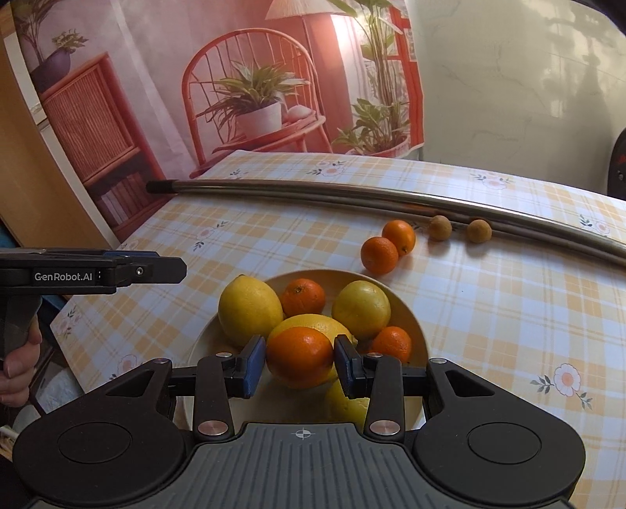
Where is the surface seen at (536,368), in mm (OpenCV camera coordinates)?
(193, 77, 172)

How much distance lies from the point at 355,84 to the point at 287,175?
602 mm

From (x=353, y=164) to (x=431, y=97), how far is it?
3.171ft

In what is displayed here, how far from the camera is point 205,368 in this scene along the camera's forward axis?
0.085 meters

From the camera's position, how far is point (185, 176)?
2.417 ft

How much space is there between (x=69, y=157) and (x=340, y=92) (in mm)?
835

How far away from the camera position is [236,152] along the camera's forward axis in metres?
0.676

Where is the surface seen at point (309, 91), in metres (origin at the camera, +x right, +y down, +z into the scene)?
(0.028, -0.556, 0.771)

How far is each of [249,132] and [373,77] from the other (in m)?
0.496

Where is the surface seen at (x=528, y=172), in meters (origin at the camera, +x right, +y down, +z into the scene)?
(1.096, -0.485, 1.021)

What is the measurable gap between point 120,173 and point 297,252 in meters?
0.592

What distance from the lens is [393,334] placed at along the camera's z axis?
0.200 metres

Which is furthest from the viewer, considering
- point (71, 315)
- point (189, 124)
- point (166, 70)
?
point (189, 124)

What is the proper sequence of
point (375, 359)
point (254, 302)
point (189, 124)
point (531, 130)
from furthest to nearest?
1. point (531, 130)
2. point (189, 124)
3. point (254, 302)
4. point (375, 359)

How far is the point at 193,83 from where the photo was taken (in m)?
0.603

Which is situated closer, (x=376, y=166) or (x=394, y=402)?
(x=394, y=402)

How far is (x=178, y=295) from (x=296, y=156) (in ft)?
1.206

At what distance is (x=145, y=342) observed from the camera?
0.300m

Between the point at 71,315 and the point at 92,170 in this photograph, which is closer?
the point at 71,315

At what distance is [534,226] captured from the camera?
0.246 metres

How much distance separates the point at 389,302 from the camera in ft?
0.759

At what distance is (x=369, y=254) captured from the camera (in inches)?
10.83
